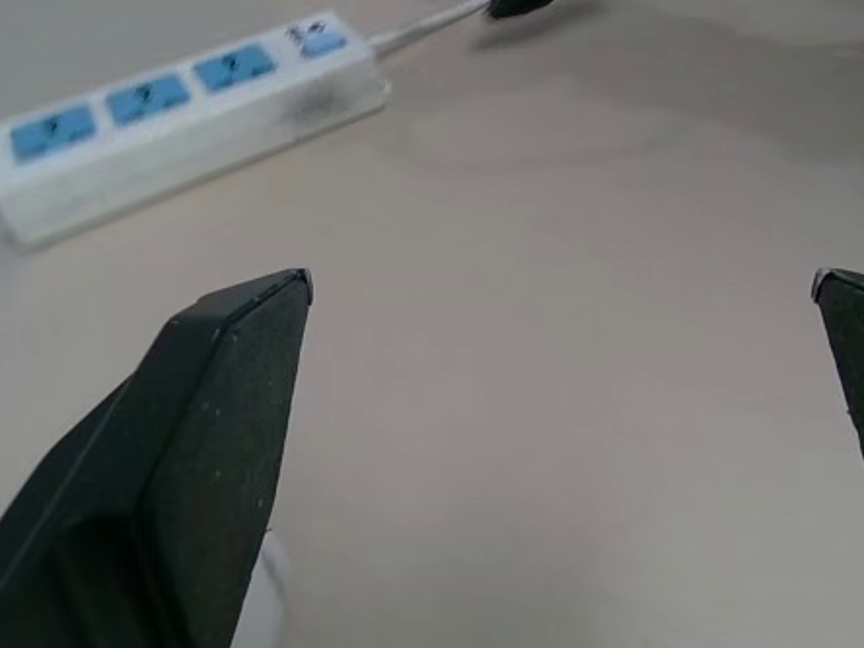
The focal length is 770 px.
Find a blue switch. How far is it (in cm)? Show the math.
Pixel: (242, 65)
Edge pixels: (200, 79), (268, 55)
Size in the image = sqrt((268 - 200)^2 + (79 - 55)^2) = 72 px
Actual size: about 3.3 cm
Distance from the camera = focal length * actual size / size in the image = 770 * 3.3 / 72 = 35.3 cm
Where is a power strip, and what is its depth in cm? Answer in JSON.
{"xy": [65, 166], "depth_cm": 31.8}
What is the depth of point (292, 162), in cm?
36.1
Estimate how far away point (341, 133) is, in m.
0.374
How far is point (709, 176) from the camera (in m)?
0.326
